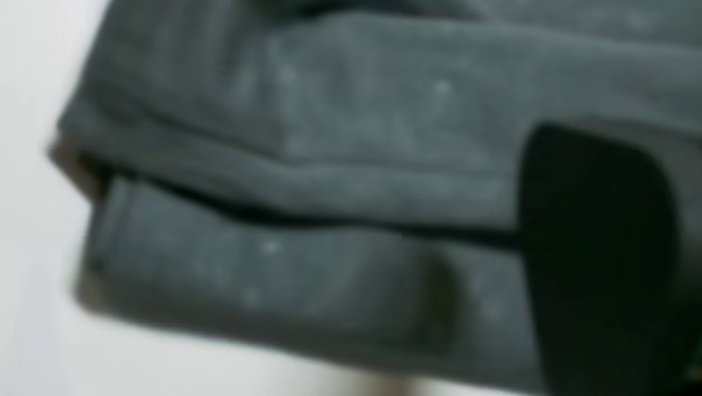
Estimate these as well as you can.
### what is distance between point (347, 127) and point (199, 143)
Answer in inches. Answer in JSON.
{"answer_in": 1.1}

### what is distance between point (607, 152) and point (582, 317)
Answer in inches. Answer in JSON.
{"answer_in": 0.7}

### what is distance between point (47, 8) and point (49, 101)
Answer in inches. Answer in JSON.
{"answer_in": 0.7}

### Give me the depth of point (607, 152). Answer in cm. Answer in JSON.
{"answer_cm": 7.7}

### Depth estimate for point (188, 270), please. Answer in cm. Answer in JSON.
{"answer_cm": 12.8}

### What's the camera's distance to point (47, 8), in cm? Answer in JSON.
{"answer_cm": 13.5}

